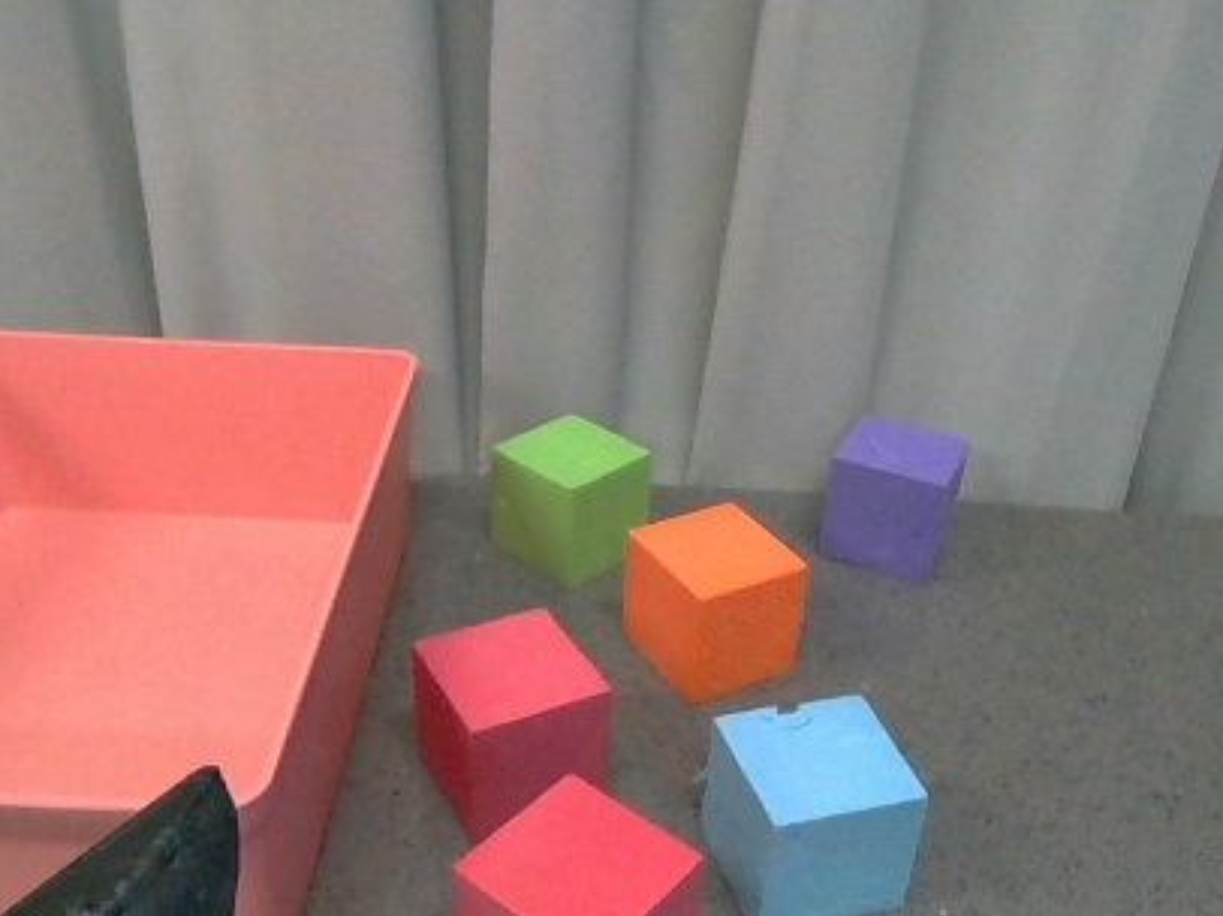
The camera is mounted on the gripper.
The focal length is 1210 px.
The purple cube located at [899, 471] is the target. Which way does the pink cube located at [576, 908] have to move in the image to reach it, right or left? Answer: right
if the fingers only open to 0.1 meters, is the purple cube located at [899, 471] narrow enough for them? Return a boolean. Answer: true
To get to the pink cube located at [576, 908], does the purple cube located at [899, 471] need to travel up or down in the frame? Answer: down
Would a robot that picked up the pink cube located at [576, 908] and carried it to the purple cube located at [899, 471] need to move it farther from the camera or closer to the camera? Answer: farther
